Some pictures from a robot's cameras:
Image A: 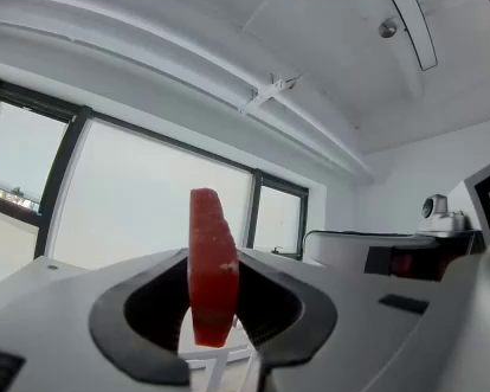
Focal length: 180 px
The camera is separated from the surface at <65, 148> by 782 mm.
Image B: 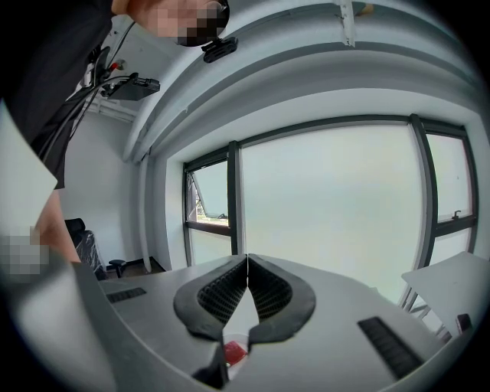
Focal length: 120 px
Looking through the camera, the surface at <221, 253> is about 1229 mm away.
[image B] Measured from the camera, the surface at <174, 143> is 1192 mm away.
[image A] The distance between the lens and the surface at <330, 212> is 2230 mm.
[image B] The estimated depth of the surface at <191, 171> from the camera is 1447 mm.
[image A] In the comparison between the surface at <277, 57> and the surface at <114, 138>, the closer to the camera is the surface at <114, 138>.
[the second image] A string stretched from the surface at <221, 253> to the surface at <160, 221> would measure 965 mm.
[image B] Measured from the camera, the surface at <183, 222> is 1449 mm away.
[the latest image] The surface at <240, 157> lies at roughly 1071 mm from the camera.
